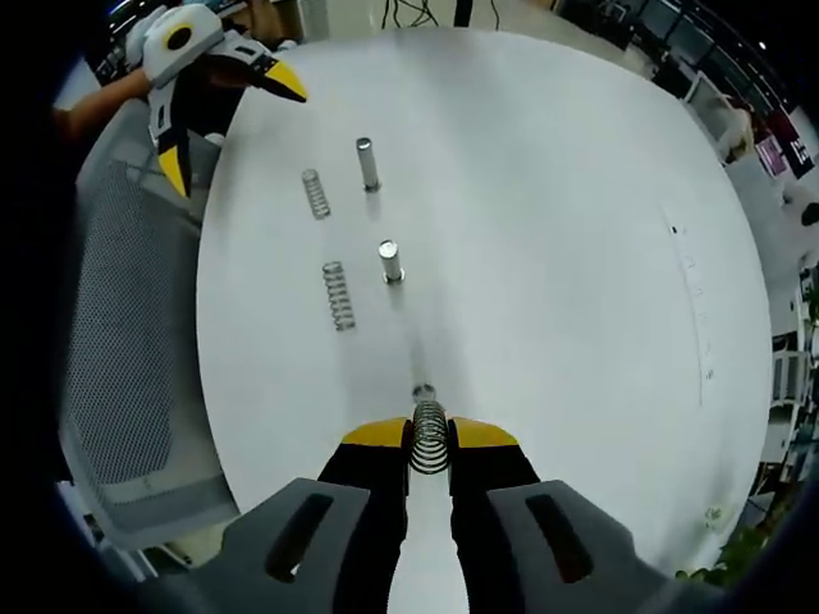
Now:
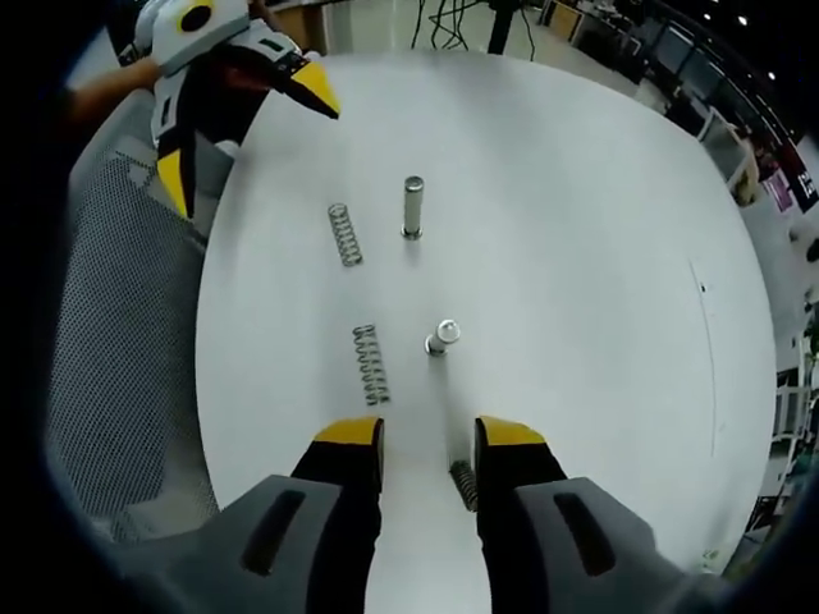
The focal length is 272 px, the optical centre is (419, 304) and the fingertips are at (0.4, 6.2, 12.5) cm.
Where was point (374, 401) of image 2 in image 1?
[341, 327]
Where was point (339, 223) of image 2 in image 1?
[311, 185]
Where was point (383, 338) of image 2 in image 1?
[348, 273]
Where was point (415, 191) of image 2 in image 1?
[365, 149]
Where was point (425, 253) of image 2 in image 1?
[384, 203]
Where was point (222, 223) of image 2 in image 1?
[214, 200]
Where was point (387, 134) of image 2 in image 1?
[351, 109]
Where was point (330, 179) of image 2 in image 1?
[303, 151]
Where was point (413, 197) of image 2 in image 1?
[365, 154]
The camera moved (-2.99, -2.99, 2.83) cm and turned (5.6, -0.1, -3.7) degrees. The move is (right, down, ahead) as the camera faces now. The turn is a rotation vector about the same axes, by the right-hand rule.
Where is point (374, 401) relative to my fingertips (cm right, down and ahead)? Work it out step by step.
Same point in image 1: (341, 327)
Lens distortion: too large to triangulate
Estimated depth ≈ 16.8 cm
Right of the camera ≈ -2.9 cm
Down from the camera ≈ 6.4 cm
From the fingertips = (right, down, depth) - fingertips = (-2.9, 6.4, 16.8) - (0.4, 6.2, 12.5) = (-3.3, 0.2, 4.3) cm
If I closed now, would that point be between the fingertips? no
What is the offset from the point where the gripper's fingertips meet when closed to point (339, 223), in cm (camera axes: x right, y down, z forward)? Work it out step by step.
Same point in image 1: (311, 185)
Lens distortion: too large to triangulate
Estimated depth ≈ 20.5 cm
Right of the camera ≈ -6.4 cm
Down from the camera ≈ -6.5 cm
From the fingertips = (right, down, depth) - fingertips = (-6.4, -6.5, 20.5) - (0.4, 6.2, 12.5) = (-6.8, -12.7, 8.0) cm
If I closed now, would that point be between the fingertips? no
